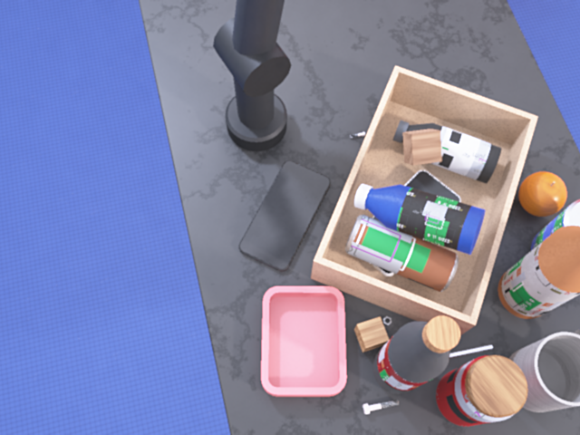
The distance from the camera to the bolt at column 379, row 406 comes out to seven hundred twenty-two millimetres.
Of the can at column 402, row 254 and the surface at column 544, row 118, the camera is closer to the can at column 402, row 254.
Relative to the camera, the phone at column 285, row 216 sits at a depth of eight hundred eleven millimetres.
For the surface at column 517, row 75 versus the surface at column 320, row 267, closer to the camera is the surface at column 320, row 267.
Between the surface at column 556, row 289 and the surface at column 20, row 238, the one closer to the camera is the surface at column 556, row 289.
